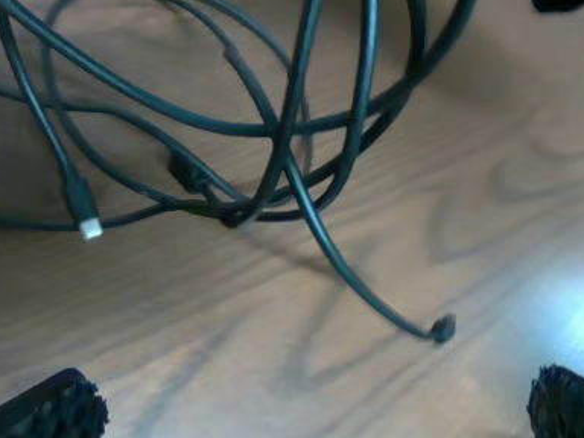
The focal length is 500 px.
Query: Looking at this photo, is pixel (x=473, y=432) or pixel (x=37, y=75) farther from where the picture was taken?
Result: pixel (x=473, y=432)
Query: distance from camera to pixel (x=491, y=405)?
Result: approx. 326 mm
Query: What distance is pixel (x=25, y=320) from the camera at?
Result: approx. 229 mm
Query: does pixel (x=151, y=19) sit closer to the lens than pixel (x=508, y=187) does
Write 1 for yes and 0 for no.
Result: 1
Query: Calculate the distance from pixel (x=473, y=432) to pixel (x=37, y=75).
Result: approx. 335 mm
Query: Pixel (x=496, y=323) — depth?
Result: approx. 351 mm
